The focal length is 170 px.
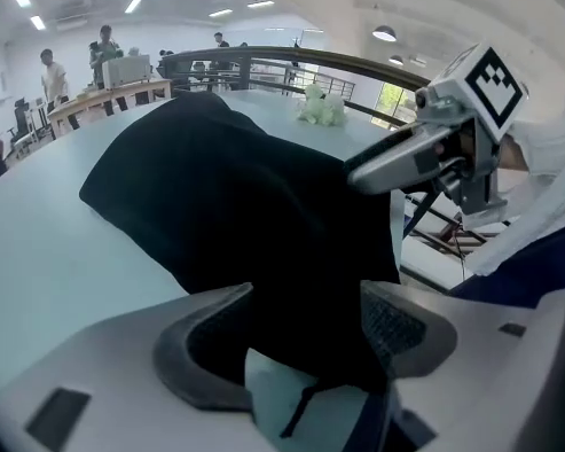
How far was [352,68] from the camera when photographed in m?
0.564

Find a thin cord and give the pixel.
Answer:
[298,411]

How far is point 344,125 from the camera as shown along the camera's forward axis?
0.454m

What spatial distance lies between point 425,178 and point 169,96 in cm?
216.3

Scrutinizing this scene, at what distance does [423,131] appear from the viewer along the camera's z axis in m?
0.119

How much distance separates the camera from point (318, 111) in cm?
39.4

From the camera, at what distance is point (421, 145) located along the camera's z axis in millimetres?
107

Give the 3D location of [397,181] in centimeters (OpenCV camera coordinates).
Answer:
(10.0, -3.7, 12.8)

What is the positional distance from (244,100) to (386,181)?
0.625m

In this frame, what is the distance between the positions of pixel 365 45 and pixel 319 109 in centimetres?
685.5

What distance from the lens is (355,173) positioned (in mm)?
146

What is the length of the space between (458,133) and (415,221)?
0.953 m

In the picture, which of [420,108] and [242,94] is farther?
[242,94]

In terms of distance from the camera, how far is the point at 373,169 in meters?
0.133

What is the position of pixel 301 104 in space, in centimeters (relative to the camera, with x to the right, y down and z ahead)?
(4.5, -32.9, 40.0)

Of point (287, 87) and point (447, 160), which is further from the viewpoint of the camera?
point (287, 87)

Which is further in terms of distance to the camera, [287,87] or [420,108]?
[287,87]

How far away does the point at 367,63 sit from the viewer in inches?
20.11
